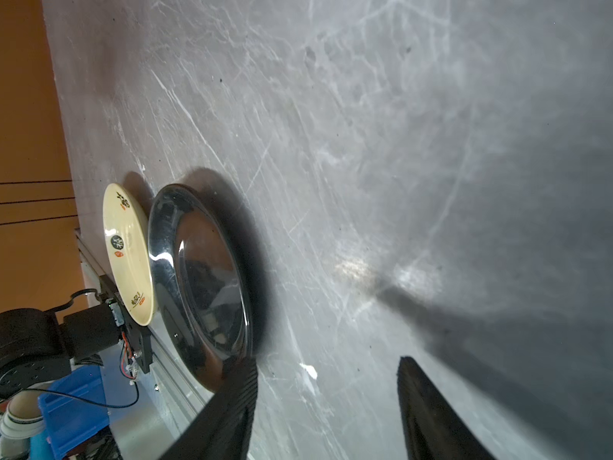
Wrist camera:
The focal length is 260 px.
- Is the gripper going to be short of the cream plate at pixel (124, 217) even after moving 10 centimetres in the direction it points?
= Yes
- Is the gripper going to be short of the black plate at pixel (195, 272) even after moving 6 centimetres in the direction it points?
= Yes
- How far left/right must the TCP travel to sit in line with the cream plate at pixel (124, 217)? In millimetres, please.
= 246 left
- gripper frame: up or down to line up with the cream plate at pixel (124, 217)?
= down
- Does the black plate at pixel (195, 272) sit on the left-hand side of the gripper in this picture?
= Yes
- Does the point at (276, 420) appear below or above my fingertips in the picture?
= Below
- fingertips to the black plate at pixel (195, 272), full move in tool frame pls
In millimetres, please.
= 107 left, 45 down, 115 forward
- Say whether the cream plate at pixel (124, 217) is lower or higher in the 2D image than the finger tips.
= Higher
